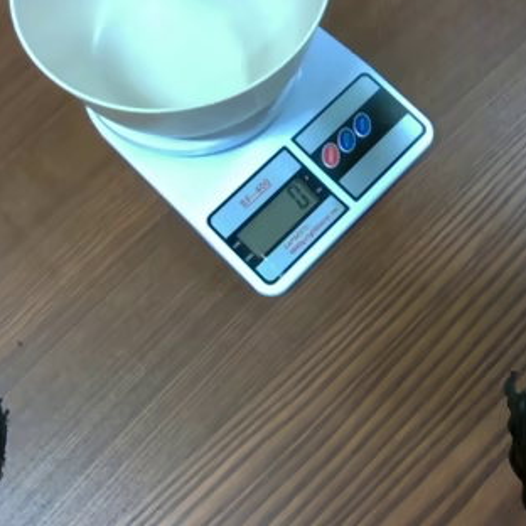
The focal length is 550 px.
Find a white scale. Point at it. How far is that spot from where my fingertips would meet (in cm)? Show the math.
Where the fingertips would meet: pixel (263, 417), depth ~ 9.5 cm
White scale: pixel (273, 186), depth ~ 32.8 cm
Forward = object depth - fingertip depth = 32.8 - 9.5 = 23.3 cm
Right of the fingertips ~ 0.4 cm
Down from the fingertips ~ -5.6 cm
Straight-line distance = sqrt(forward**2 + right**2 + down**2) = sqrt(23.3**2 + 0.4**2 + (-5.6)**2) = 24.0 cm
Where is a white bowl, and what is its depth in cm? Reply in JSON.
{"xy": [169, 5], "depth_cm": 34.4}
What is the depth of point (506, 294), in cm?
32.6
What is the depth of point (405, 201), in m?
0.345
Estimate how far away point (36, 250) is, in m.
0.345
